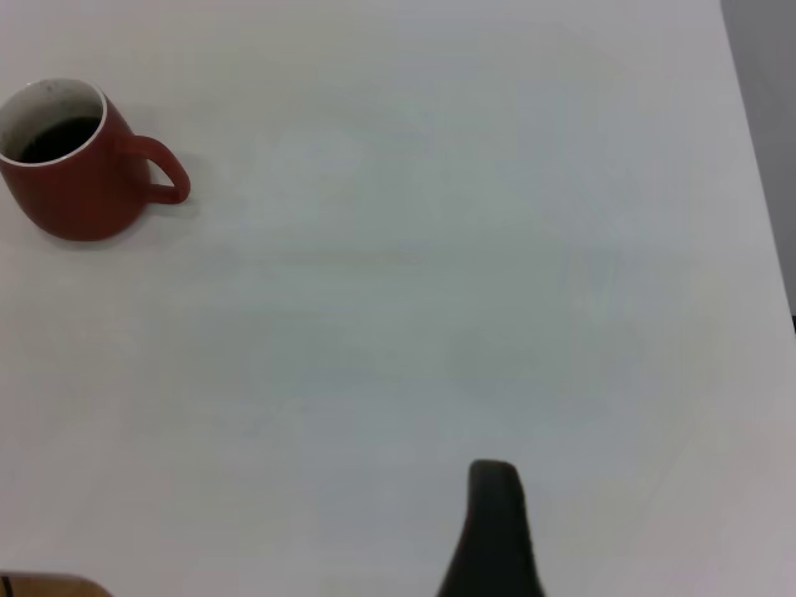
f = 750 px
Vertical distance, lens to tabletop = 0.476 m
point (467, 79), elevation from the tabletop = 0.000 m
